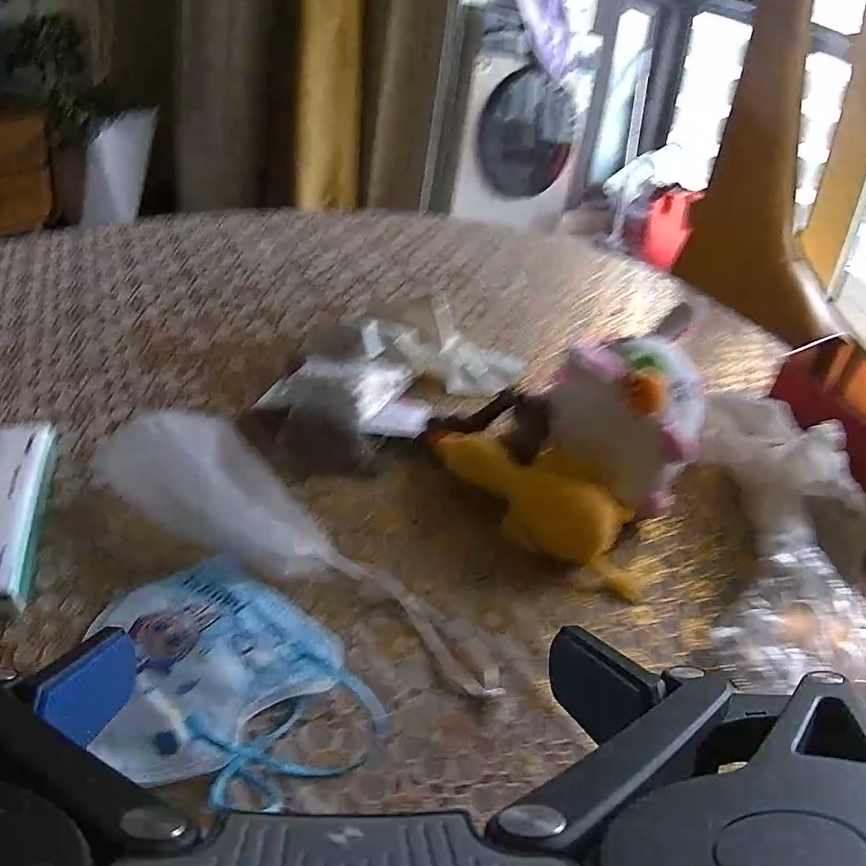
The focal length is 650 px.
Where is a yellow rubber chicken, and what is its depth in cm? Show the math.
Pixel: (563, 516)
Opposite edges: (516, 542), (567, 475)
Span in the image = √((567 − 516)² + (542 − 475)²) = 84 px
Actual span ≈ 4.1 cm
Distance from the camera = focal length × actual span ÷ span in the image = 650 × 4.1 ÷ 84 = 31.7 cm
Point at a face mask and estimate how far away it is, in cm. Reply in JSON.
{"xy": [222, 649], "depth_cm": 23.6}
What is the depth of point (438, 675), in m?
0.25
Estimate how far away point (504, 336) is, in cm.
48.1
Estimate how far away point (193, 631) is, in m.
0.24
